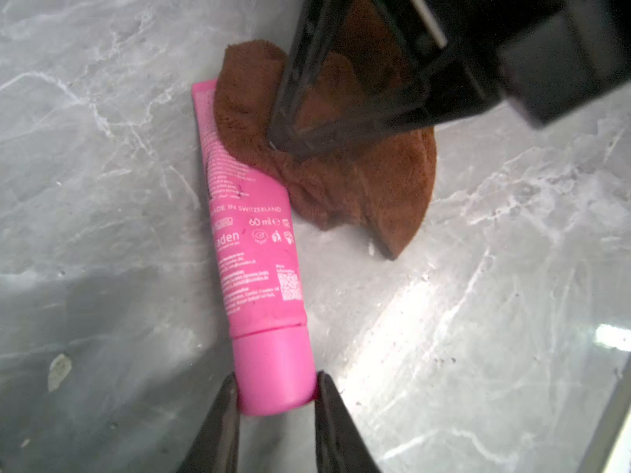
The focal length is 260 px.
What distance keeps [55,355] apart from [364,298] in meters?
0.137

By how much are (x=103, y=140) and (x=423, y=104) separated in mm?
145

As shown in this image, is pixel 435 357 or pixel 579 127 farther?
pixel 579 127

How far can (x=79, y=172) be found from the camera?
0.382 feet

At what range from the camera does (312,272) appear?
5.00 inches

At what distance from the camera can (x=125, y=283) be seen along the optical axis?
11.0 centimetres

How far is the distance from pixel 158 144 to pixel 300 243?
0.087m

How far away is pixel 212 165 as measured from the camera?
0.364 ft

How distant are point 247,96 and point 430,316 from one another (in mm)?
127

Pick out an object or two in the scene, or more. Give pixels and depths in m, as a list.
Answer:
- brown cloth [367,192]: 0.126 m
- pink toothpaste tube [252,245]: 0.100 m
- counter [40,164]: 0.114 m

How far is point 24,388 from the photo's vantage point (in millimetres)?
93

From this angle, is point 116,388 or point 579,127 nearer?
point 116,388

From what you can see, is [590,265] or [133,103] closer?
[133,103]

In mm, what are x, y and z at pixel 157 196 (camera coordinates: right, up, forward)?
(-78, 18, 121)

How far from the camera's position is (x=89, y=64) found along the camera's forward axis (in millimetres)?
130

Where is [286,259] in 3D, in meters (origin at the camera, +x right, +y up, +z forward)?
(-0.012, -0.009, 0.105)

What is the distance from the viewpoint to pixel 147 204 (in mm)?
119

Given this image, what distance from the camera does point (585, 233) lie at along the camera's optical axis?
0.531ft
